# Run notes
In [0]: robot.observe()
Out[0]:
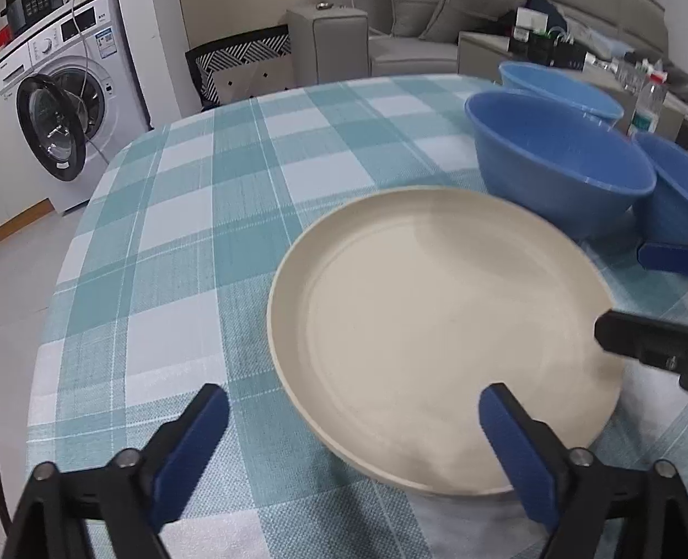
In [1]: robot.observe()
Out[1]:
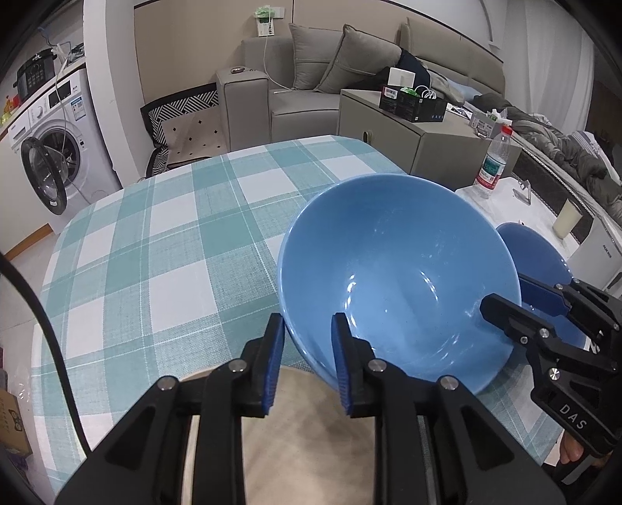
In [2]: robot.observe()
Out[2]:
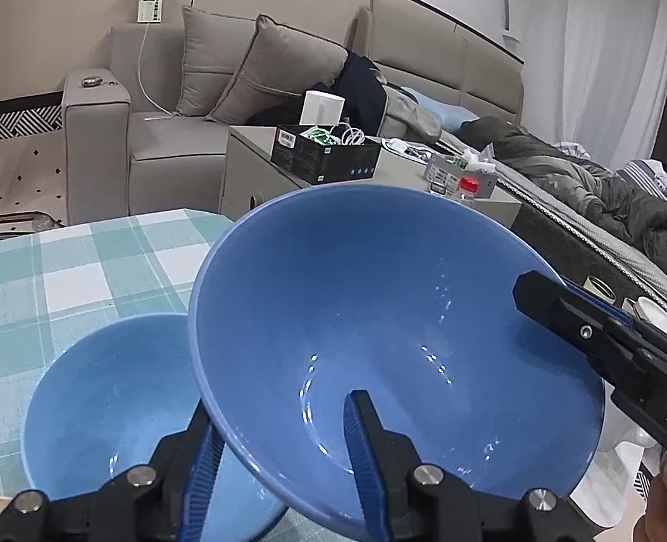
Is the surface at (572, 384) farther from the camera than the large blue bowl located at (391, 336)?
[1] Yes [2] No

[2]

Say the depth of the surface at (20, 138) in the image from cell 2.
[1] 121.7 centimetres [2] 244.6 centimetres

[1]

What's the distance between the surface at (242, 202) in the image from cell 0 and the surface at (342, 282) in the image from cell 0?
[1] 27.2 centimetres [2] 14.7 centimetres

[2]

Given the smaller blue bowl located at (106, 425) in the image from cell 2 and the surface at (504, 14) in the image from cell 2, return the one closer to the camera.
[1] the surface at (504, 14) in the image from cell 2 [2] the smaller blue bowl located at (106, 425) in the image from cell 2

[2]

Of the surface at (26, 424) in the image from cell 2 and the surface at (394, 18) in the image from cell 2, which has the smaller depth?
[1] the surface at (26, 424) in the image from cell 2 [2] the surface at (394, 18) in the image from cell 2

[1]

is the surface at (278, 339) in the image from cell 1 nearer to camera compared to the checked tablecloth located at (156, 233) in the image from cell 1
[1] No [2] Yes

[2]

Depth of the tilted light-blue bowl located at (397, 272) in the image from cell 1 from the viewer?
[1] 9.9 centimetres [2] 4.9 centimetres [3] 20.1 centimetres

[3]

